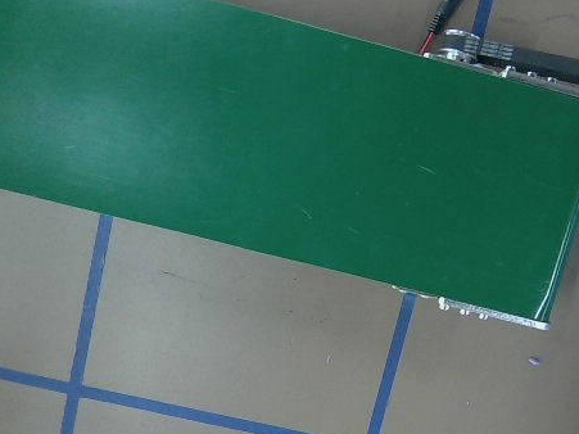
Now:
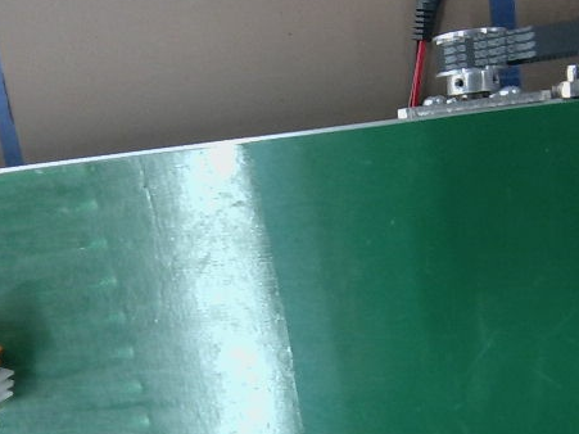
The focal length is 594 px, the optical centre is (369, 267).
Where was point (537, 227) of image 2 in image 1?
[470, 134]
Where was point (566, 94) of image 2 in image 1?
[504, 75]
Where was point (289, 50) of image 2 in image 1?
[356, 6]
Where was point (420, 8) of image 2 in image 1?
[438, 15]
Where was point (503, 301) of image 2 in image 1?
[443, 165]
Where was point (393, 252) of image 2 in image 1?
[397, 122]
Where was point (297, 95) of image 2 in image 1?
[351, 32]
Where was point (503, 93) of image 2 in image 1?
[475, 65]
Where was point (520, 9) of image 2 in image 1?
[486, 38]
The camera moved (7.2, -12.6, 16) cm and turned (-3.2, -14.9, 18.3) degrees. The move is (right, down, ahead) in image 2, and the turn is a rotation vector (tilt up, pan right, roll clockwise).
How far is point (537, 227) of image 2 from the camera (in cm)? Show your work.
Match in image 1: (470, 134)
Lens distortion: small
Without the rotation = (470, 134) rotated by (3.2, 14.9, -18.3) degrees = (582, 35)
Parallax in y = 35 - 227 = -192 px
Pixels from centre = 35 - 267 = -232 px
Depth = (focal length × move down - pixels from centre × move ahead) / parallax = (594 × (-12.6) - (-232) × 16) / (-192) = (-7484.4 - (-3712)) / (-192) = -3772.4 / (-192) = 19.6 cm
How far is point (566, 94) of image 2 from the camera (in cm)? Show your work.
Match in image 1: (504, 75)
Lens distortion: small
Without the rotation = (504, 75) rotated by (3.2, 14.9, -18.3) degrees = (599, -43)
Parallax in y = -43 - 94 = -137 px
Pixels from centre = -43 - 267 = -310 px
Depth = (focal length × move down - pixels from centre × move ahead) / parallax = (594 × (-12.6) - (-310) × 16) / (-137) = (-7484.4 - (-4960)) / (-137) = -2524.4 / (-137) = 18.4 cm
